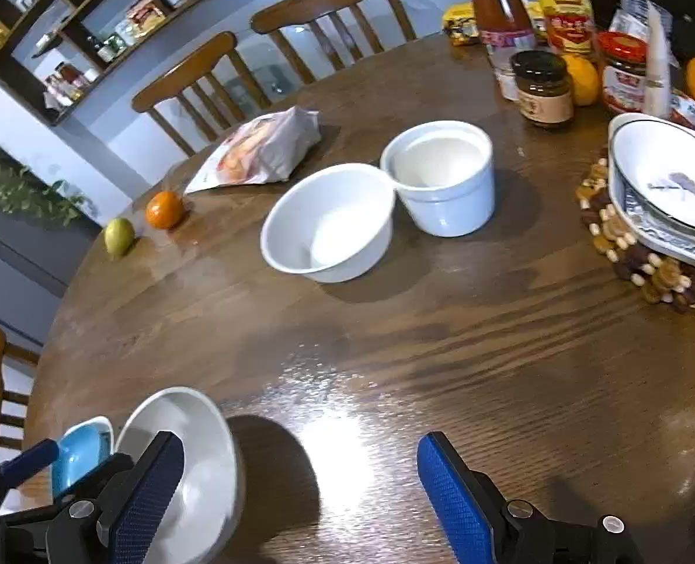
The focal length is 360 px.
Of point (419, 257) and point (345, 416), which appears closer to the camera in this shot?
point (345, 416)

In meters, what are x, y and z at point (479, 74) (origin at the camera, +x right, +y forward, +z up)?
(0.186, 0.412, 0.288)

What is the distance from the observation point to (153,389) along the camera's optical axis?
331 millimetres

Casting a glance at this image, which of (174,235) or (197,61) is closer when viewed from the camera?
(174,235)

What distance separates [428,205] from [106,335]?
46.8 cm

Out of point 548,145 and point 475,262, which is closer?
point 475,262

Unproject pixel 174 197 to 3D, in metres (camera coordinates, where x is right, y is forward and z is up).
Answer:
(-0.252, 0.488, 0.135)

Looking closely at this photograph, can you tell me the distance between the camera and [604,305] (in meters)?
0.20

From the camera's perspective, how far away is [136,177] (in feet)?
4.67

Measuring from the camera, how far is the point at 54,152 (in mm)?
1044

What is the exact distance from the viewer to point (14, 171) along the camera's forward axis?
0.96 metres

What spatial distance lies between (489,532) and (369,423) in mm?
168

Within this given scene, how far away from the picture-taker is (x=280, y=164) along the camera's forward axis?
0.41 metres

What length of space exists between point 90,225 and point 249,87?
38.76 inches

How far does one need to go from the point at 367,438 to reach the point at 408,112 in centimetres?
37.6

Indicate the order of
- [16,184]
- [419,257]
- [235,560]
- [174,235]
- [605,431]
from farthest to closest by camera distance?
[16,184] → [174,235] → [419,257] → [235,560] → [605,431]

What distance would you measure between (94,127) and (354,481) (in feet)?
5.51

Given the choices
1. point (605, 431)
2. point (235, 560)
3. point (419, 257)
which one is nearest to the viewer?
point (605, 431)

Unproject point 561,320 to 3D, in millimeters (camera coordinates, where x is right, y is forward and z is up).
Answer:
(145, 212, -20)

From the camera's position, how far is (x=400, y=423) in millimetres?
218

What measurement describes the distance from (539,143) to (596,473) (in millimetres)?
291

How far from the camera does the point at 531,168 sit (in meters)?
0.29

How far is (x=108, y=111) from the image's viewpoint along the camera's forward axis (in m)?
1.16
